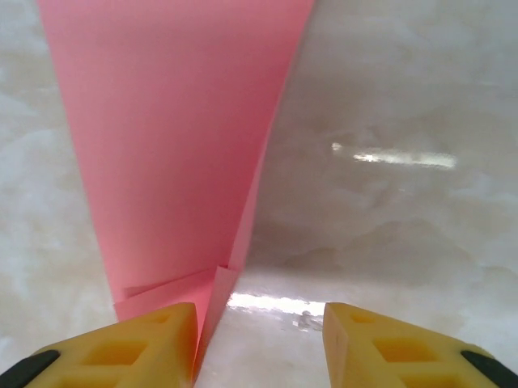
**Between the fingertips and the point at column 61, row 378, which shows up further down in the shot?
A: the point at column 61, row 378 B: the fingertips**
A: the point at column 61, row 378

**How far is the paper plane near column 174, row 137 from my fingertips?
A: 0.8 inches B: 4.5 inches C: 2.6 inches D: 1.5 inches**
C: 2.6 inches

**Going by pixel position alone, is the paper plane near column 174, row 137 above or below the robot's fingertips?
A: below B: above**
B: above

